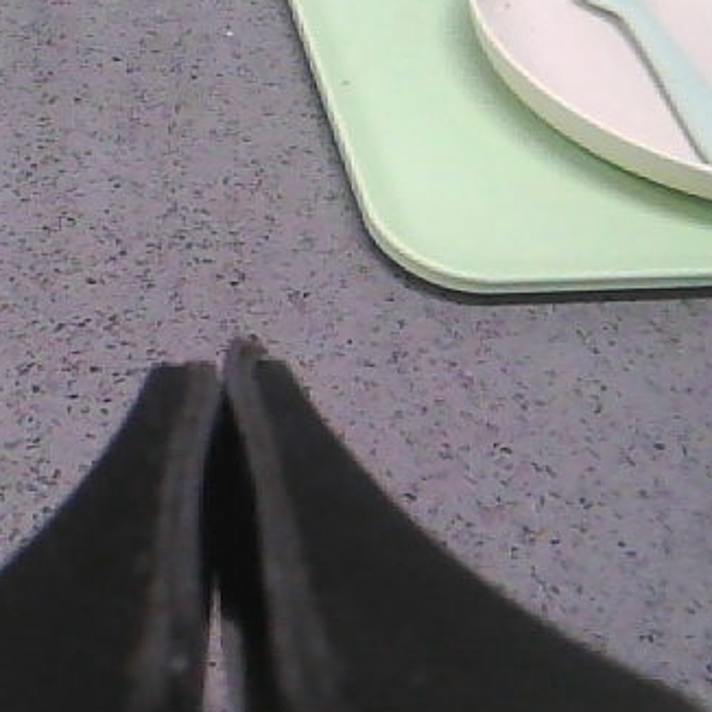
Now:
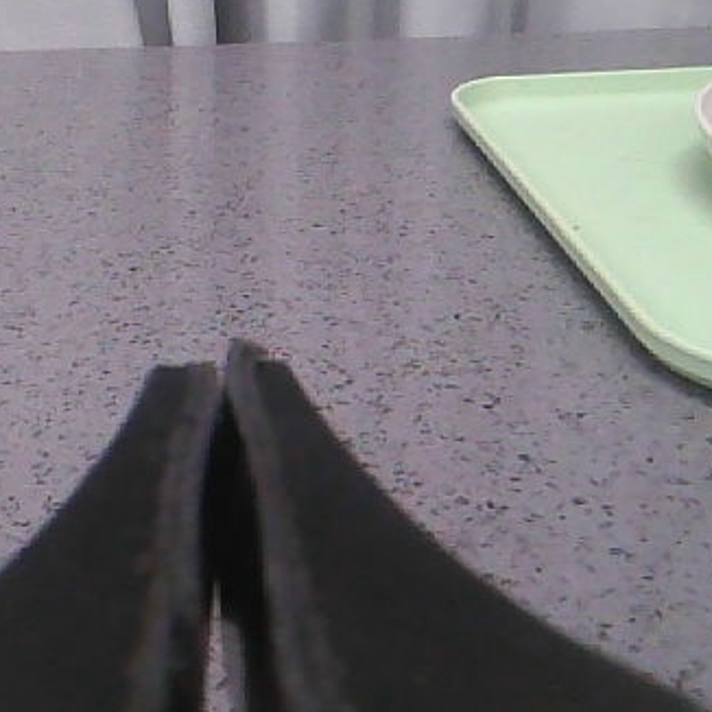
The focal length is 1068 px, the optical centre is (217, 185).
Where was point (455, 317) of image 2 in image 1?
[223, 182]
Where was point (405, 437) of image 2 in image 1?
[161, 315]
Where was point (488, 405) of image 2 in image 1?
[234, 281]
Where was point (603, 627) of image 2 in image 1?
hidden
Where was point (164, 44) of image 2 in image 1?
out of view
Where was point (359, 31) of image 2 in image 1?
out of view
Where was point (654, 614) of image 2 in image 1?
hidden
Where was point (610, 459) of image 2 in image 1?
[319, 342]
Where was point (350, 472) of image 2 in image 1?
on the gripper
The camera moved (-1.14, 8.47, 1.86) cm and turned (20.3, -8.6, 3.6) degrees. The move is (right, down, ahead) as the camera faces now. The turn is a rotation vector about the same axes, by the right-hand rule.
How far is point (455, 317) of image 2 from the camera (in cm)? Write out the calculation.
Match in image 1: (223, 182)
Lens distortion: small
Without the rotation = (223, 182) rotated by (-20.3, 8.6, -3.6) degrees = (404, 574)
Shift in y = 574 - 317 = 257 px
Pixels from centre = 574 - 185 = 389 px
Depth = (focal length * move down - pixels from centre * move ahead) / shift = (1068 * 8.47 - 389 * 1.86) / 257 = (9045.96 - 723.54) / 257 = 8322.42 / 257 = 32.4 cm
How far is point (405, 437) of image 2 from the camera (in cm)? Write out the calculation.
Match in image 1: (161, 315)
Lens distortion: small
Without the rotation = (161, 315) rotated by (-20.3, 8.6, -3.6) degrees = (349, 735)
Shift in y = 735 - 437 = 298 px
Pixels from centre = 735 - 185 = 550 px
Depth = (focal length * move down - pixels from centre * move ahead) / shift = (1068 * 8.47 - 550 * 1.86) / 298 = (9045.96 - 1023) / 298 = 8022.96 / 298 = 26.9 cm
